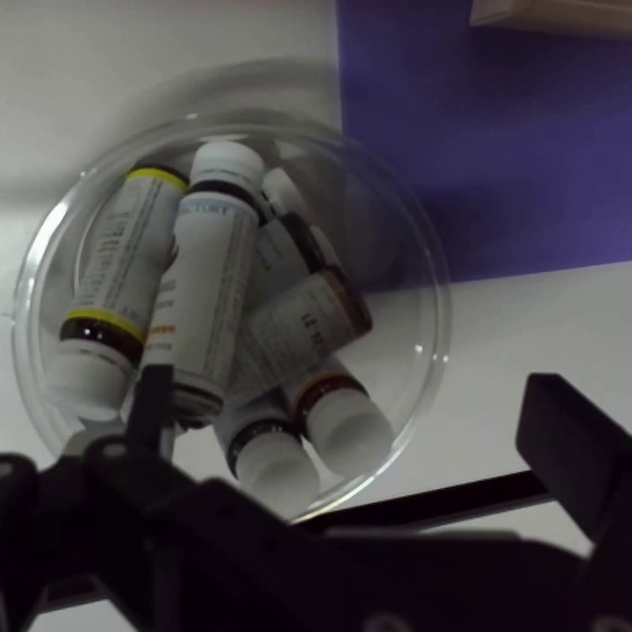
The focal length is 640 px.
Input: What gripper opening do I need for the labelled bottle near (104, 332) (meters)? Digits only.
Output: 0.021
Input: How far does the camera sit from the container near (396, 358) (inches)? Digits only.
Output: 10.4
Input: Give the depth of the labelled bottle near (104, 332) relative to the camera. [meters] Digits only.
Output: 0.171
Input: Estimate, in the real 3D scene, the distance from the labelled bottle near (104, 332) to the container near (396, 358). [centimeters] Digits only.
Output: 13.8
